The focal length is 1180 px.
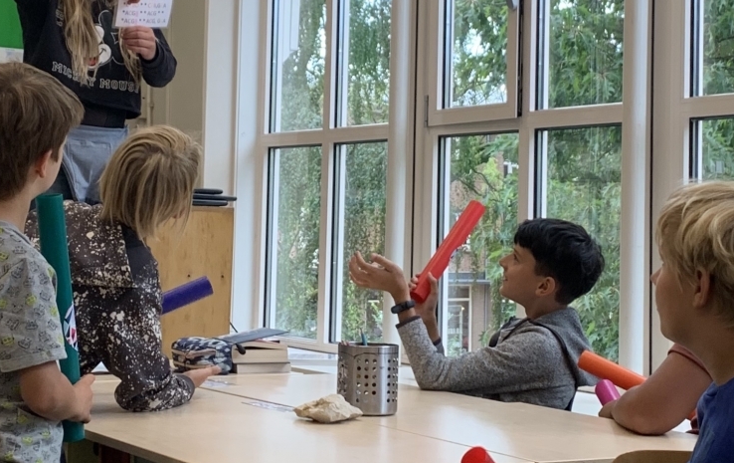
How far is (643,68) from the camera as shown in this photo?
128 inches

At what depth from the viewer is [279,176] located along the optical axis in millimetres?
4947

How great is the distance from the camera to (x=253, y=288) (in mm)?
5027

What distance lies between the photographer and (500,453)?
1.98 m

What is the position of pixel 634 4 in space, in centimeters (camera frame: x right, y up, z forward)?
(74, 63, 327)

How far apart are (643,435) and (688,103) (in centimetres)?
125

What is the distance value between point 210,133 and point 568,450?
10.3 ft

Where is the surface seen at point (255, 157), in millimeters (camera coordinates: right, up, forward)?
(-474, 312, 5010)

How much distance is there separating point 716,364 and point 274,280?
12.3 feet

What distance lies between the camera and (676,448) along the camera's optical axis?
207 cm

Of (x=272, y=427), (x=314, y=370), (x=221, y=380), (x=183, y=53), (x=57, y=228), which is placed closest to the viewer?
(x=57, y=228)

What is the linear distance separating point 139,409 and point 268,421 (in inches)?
10.6

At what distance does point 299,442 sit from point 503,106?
1917mm

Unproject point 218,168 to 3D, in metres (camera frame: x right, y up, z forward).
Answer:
(-0.62, 0.26, 4.94)

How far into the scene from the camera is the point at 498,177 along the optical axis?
12.5 feet

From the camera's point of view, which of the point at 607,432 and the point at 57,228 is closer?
the point at 57,228

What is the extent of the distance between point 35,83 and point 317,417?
2.65 ft

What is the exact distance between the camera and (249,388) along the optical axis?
2.79 metres

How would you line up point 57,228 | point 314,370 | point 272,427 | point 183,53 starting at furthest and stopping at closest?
point 183,53 → point 314,370 → point 272,427 → point 57,228

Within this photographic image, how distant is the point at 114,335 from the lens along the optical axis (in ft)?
7.37

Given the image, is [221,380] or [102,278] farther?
[221,380]

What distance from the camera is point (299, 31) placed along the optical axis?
4.84 m
